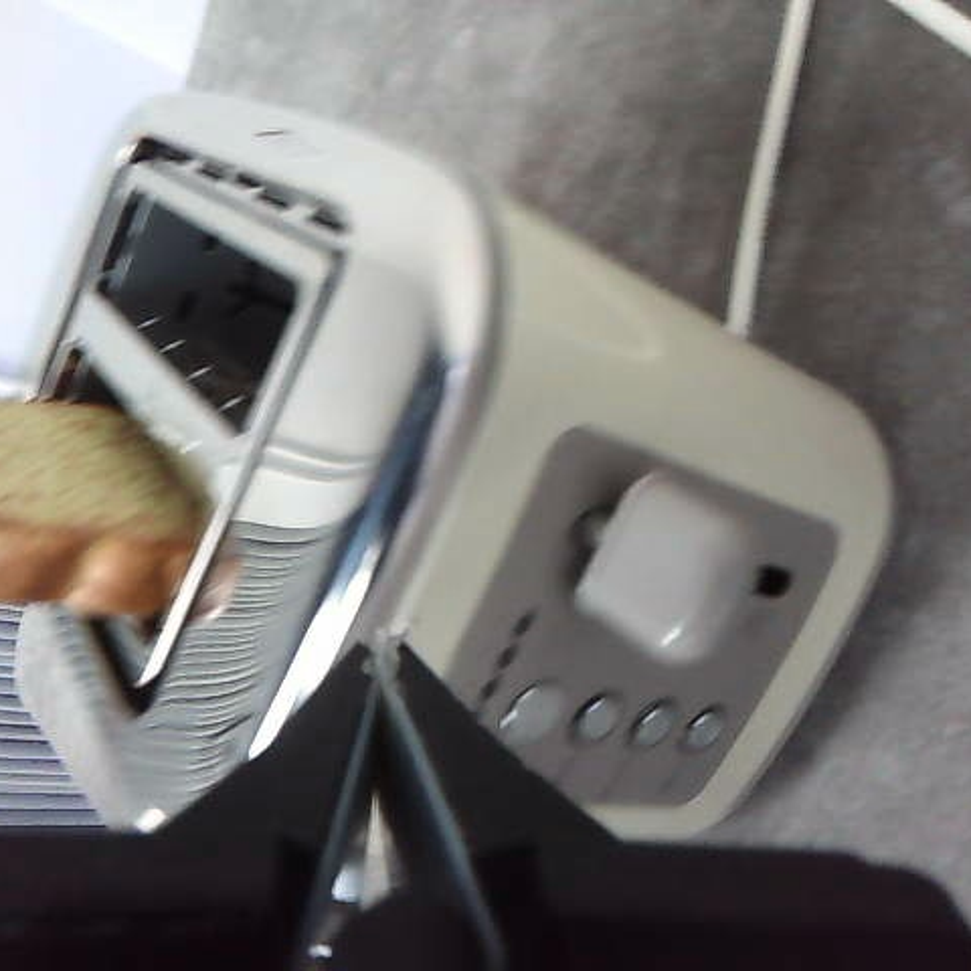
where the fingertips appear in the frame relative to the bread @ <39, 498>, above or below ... Below
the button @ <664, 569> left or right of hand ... Right
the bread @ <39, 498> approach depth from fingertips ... 8.9 cm
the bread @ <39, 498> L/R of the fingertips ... Left
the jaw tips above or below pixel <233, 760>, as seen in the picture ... Above
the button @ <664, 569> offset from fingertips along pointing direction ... 3.0 cm
